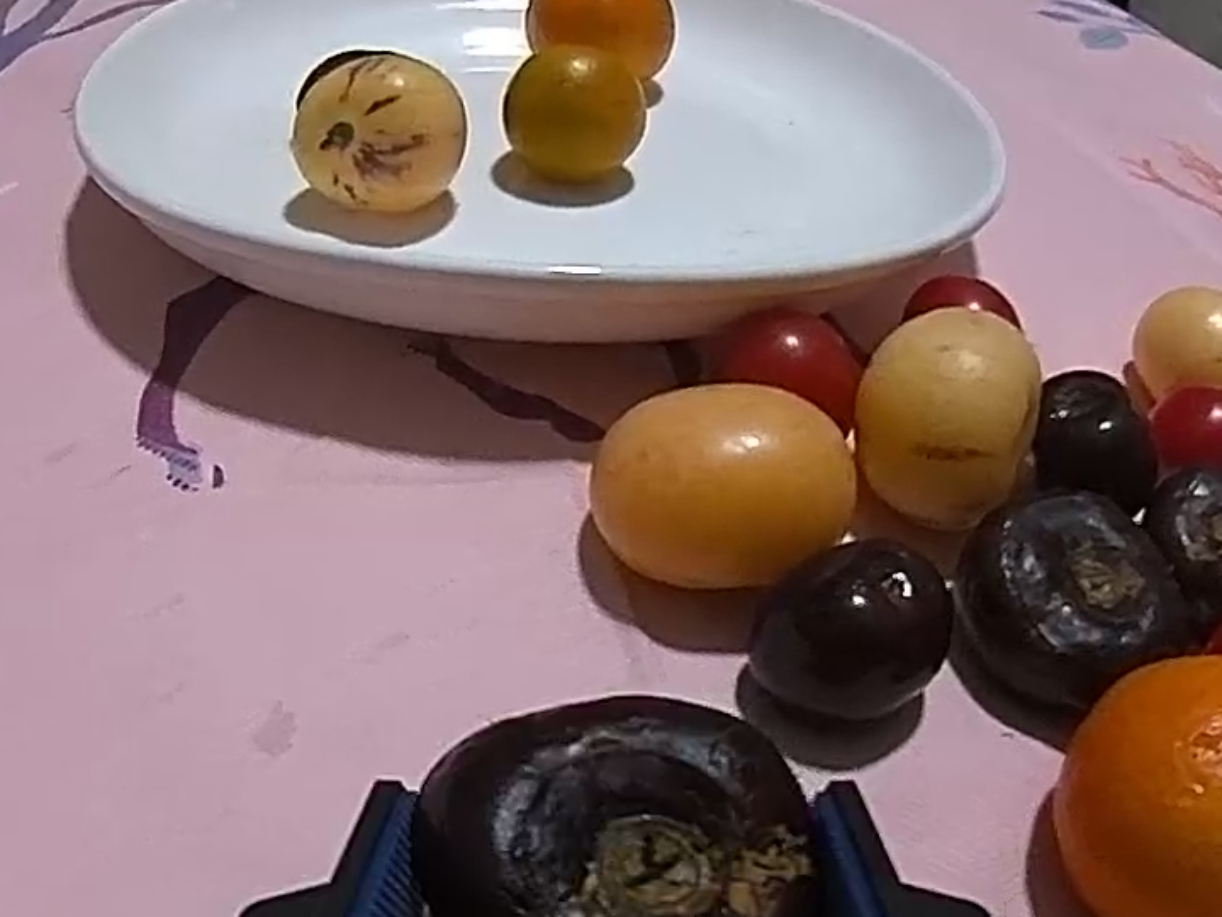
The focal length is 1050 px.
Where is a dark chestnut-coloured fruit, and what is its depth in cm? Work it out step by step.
Position in the image: (611, 856)
Endpoints: (428, 912), (812, 862)
Span in the image = sqrt((812 - 428)^2 + (912 - 862)^2) = 387 px
Physical span: about 4.2 cm
Distance = focal length * physical span / span in the image = 1050 * 4.2 / 387 = 11.4 cm
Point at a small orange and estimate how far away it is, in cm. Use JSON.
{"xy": [593, 5], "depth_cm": 28.3}
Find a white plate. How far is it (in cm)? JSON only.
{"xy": [810, 158], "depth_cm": 29.5}
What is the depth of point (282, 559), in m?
0.176
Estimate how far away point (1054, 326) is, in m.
0.260
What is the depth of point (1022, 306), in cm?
26.4
